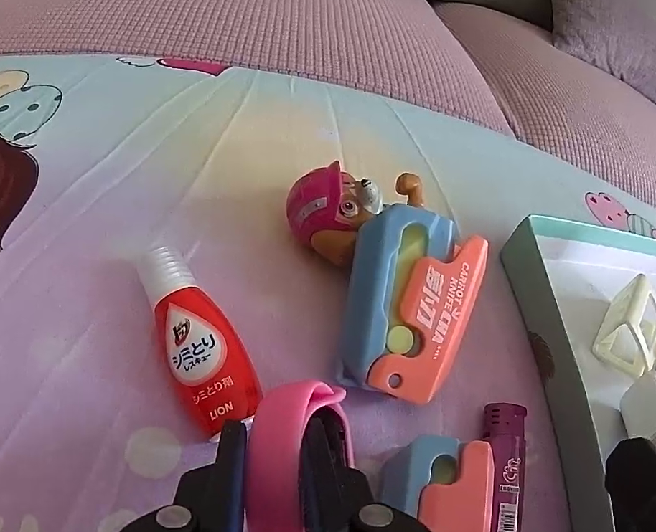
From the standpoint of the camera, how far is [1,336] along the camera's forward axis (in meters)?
0.133

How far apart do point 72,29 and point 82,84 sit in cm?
14.0

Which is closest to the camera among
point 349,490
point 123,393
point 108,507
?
point 349,490

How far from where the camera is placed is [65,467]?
0.380 feet

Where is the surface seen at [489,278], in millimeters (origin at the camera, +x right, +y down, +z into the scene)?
(83, 5, 217)

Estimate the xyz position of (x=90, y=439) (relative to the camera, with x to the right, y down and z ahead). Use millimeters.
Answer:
(-79, 57, 124)

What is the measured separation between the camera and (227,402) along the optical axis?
131 mm

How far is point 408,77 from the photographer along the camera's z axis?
14.50 inches

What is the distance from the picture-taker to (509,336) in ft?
0.647

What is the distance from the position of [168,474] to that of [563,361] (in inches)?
6.42

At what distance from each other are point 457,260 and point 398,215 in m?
0.028

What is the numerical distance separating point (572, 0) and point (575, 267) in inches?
26.42

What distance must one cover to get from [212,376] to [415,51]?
38.8 centimetres

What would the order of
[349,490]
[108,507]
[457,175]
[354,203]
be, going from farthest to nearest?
1. [457,175]
2. [354,203]
3. [108,507]
4. [349,490]

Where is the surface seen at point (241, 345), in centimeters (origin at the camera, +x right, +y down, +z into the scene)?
(-2.9, 2.7, 14.6)

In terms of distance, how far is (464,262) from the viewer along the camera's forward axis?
0.533ft

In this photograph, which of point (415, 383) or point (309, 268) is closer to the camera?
point (415, 383)

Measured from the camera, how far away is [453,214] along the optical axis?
0.778 feet

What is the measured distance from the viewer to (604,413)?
0.182 meters

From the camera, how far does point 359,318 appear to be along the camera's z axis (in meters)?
0.155

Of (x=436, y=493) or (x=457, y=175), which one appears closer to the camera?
(x=436, y=493)

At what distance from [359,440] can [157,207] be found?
0.433ft
